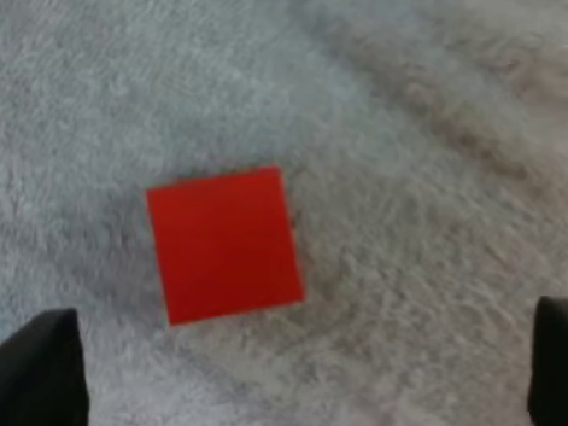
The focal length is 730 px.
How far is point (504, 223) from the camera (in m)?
0.247
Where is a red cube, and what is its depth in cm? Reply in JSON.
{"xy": [224, 246], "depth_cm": 20.5}
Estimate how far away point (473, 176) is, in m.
0.247
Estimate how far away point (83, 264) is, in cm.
24.0
